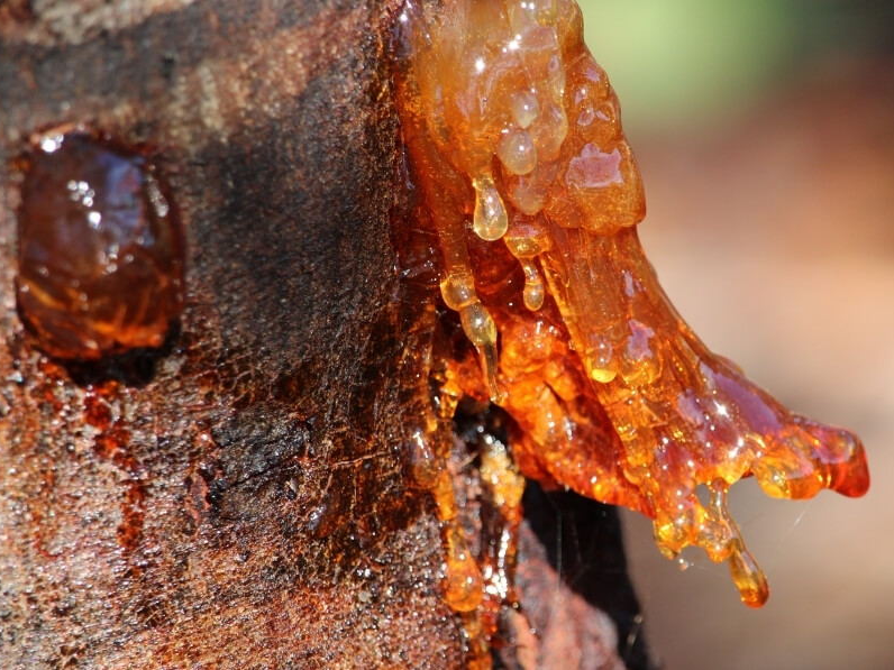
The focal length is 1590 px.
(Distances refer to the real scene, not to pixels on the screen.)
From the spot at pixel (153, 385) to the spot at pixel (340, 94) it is 1 inch.
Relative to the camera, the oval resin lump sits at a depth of 5 inches.
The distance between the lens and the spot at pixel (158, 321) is 5 inches.
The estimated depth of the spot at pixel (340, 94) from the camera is 5 inches.
